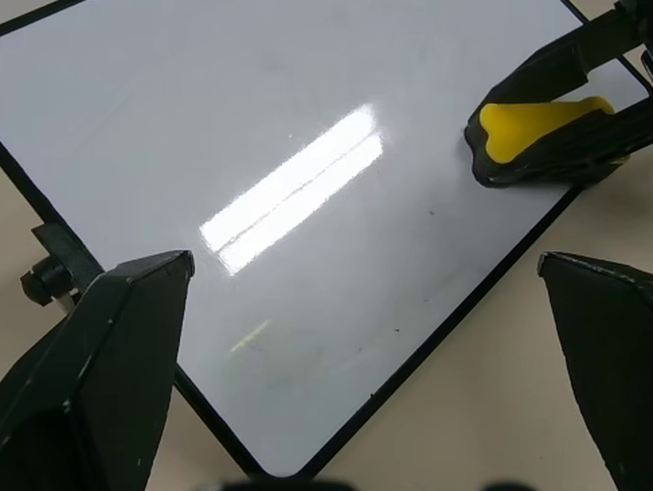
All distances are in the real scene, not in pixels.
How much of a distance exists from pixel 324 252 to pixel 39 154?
0.102 m

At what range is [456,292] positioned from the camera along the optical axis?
0.671 ft

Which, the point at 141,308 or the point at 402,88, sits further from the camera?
the point at 402,88

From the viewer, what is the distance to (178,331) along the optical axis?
0.313 feet

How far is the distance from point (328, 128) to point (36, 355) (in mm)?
163

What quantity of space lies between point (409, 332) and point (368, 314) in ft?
0.055

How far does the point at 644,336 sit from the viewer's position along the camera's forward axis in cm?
7.2

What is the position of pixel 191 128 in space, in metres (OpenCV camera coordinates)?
(-0.049, -0.043, 0.190)

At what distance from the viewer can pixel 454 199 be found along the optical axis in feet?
0.715

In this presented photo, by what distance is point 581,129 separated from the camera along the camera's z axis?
0.198 metres

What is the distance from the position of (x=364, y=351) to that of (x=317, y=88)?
10.7 centimetres

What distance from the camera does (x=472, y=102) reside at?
0.237m

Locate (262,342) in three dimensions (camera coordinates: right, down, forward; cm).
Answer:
(-2.1, 3.3, 17.7)

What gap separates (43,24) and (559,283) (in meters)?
0.184

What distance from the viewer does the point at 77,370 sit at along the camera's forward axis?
0.061m

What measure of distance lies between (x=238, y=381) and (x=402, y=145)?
11.5 cm

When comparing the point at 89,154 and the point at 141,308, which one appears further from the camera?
the point at 89,154

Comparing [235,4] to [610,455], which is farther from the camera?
[235,4]

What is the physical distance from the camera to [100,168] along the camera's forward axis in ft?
0.575

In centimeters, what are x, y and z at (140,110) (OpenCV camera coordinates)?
(-6.6, -4.8, 18.5)

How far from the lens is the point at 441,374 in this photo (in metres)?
0.195
